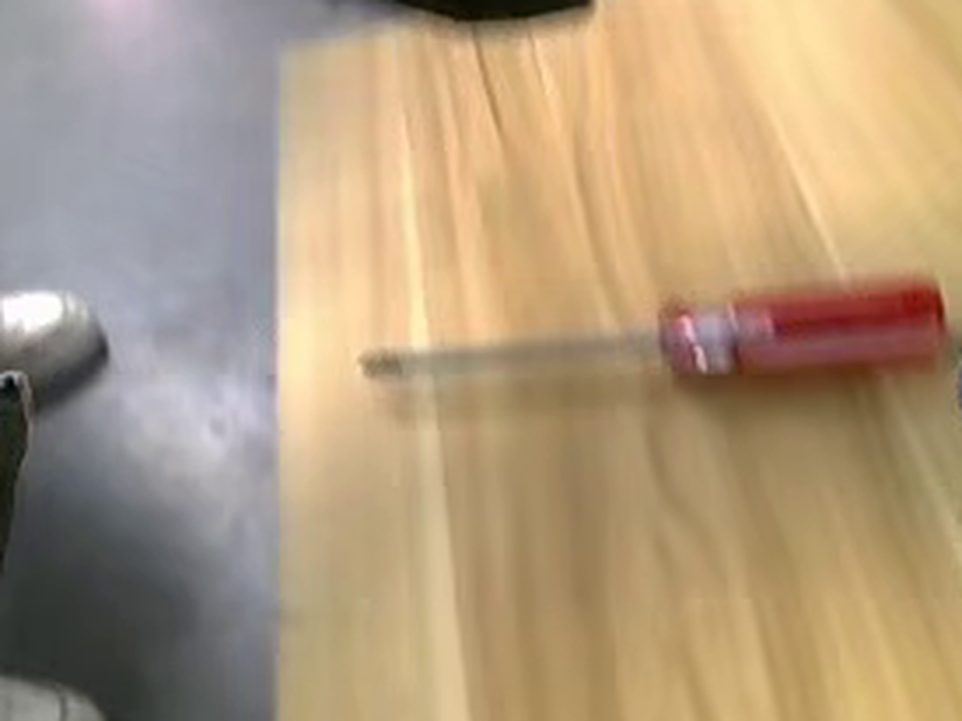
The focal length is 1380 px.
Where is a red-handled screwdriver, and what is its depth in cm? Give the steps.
Pixel: (855, 327)
Endpoints: (366, 370), (947, 317)
Apparent size = √((947 − 366)² + (370 − 317)²) = 583 px
Physical size ≈ 18.0 cm
Depth = focal length × physical size / apparent size = 1380 × 18.0 / 583 = 42.6 cm
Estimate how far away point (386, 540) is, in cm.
40.7
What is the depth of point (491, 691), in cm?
36.5
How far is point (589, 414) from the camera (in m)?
0.423
